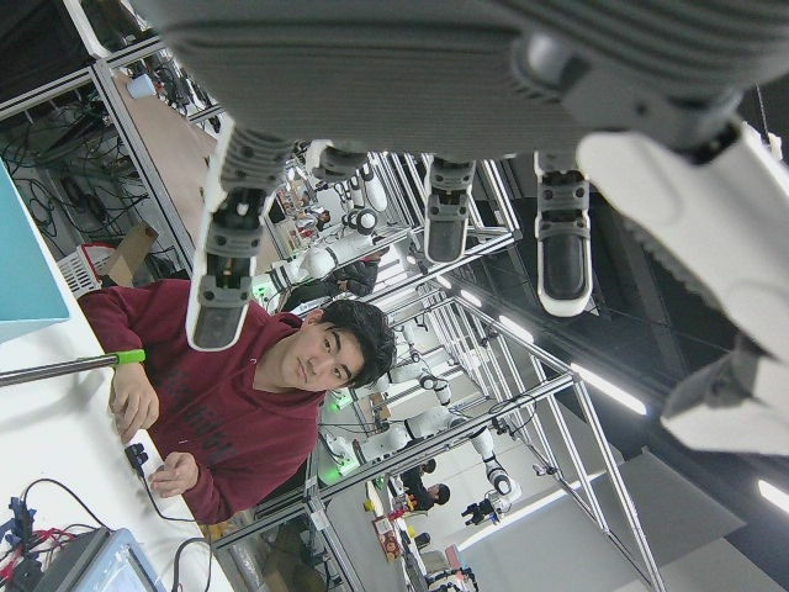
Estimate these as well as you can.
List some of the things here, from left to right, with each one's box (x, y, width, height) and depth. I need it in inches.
1. light blue box: [0, 162, 69, 181], 32.9 in
2. grey metal rod: [0, 354, 118, 33], 35.9 in
3. grey metal rod: [0, 68, 91, 52], 78.9 in
4. grey electronic device: [33, 528, 132, 64], 27.6 in
5. grey metal rod: [90, 59, 105, 211], 78.7 in
6. small black connector: [125, 443, 23, 34], 41.3 in
7. grey metal rod: [321, 374, 251, 126], 91.9 in

